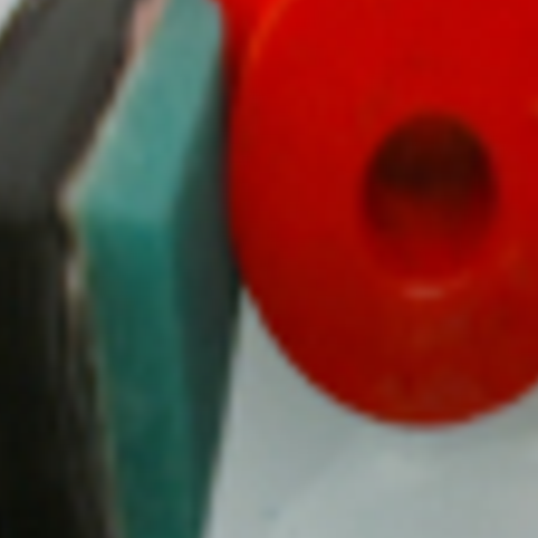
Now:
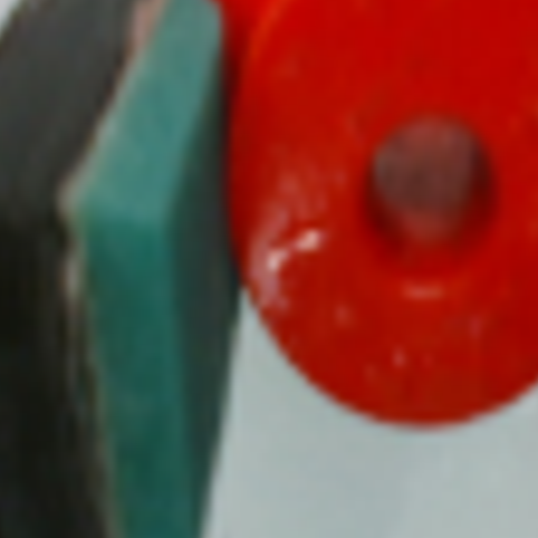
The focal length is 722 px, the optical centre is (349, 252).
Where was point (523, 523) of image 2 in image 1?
out of view
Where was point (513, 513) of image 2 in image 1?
out of view
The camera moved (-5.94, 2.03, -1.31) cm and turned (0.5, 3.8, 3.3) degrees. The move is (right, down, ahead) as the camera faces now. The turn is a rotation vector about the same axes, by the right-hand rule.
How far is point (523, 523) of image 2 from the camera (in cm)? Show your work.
Same point in image 1: out of view, so can't triangulate
Estimated depth ≈ 33.1 cm
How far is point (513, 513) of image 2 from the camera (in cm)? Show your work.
Same point in image 1: out of view, so can't triangulate
Estimated depth ≈ 32.9 cm
